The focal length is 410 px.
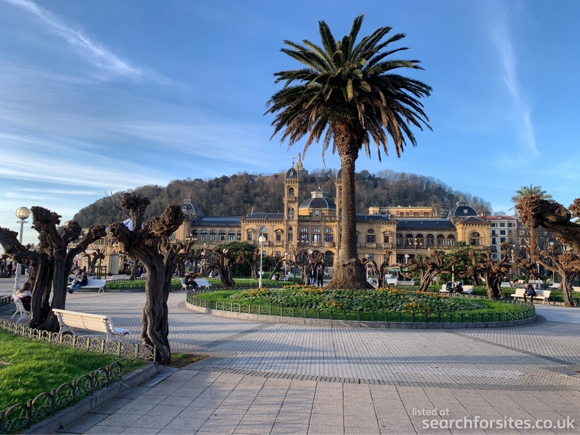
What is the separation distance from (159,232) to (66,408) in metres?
3.02

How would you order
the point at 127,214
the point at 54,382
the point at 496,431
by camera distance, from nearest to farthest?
the point at 496,431
the point at 54,382
the point at 127,214

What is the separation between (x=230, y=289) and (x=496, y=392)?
19.4 m

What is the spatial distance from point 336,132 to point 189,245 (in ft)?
45.3

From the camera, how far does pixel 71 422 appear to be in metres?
5.04

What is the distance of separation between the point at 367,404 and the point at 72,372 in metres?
4.50

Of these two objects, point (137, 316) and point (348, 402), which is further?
point (137, 316)

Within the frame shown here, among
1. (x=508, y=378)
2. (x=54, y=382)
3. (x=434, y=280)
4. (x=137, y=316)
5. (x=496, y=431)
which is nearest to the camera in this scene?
(x=496, y=431)

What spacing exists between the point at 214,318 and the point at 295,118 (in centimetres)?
1022

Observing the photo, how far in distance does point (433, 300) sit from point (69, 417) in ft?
46.6

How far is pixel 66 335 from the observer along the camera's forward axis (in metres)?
8.01

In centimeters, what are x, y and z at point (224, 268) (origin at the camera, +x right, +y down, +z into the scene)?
(-404, 314, 2527)

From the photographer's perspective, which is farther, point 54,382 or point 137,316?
point 137,316

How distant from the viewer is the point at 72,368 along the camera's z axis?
650 centimetres

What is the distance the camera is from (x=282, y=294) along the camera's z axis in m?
17.5

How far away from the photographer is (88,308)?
15867 millimetres

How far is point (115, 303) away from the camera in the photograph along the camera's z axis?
58.4ft

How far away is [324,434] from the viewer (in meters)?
4.77

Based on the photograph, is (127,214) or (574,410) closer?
(574,410)

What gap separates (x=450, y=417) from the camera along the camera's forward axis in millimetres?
5406

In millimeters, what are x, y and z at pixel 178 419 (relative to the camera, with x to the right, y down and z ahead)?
(-1409, 2558, 5145)

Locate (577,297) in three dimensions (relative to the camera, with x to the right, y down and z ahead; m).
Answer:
(17.16, 4.76, 24.34)

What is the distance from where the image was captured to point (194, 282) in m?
26.9
